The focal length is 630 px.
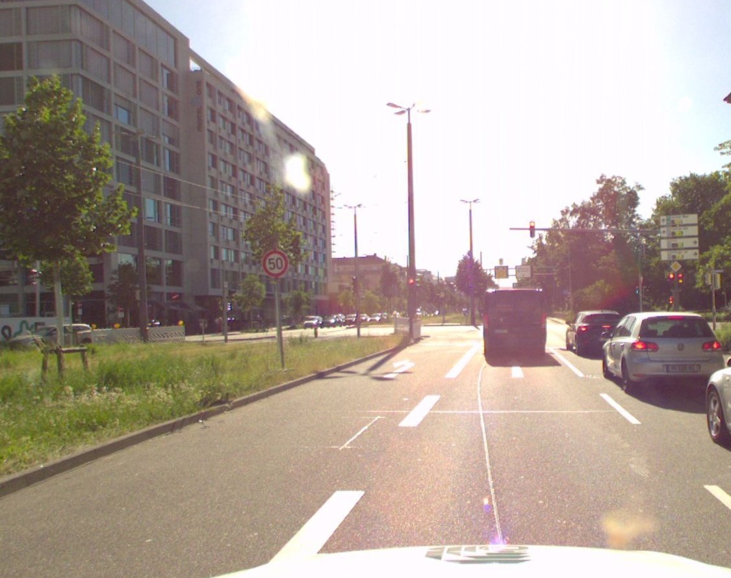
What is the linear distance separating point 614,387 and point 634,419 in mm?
3599

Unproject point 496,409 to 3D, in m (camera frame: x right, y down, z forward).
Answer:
(2.04, 1.82, 9.39)

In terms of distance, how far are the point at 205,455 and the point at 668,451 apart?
4961 mm

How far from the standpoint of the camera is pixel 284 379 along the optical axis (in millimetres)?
13292

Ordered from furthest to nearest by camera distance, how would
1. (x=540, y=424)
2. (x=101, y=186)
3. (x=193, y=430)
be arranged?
(x=101, y=186) > (x=193, y=430) > (x=540, y=424)

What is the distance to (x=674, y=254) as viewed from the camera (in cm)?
2860

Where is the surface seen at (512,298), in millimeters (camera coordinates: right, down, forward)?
(4834, 292, 19679)

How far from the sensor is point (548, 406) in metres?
9.54

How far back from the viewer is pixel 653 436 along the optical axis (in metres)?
7.03

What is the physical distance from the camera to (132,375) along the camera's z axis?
37.7ft

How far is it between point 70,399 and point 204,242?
71.3 meters

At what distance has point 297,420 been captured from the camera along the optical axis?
9219mm

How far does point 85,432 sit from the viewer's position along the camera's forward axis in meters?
8.09

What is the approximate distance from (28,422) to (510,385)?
794 centimetres

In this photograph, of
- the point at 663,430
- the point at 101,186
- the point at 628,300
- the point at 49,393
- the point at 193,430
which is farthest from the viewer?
the point at 628,300

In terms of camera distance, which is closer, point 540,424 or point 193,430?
point 540,424

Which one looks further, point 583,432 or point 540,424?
point 540,424

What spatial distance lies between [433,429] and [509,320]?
12334 mm

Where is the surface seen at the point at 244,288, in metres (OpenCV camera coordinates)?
(-13.04, -0.01, 75.38)

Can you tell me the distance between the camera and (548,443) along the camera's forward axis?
6902 mm

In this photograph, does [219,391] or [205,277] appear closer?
[219,391]

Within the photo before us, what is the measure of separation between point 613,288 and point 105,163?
59.7m

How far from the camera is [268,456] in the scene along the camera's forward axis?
6898 millimetres
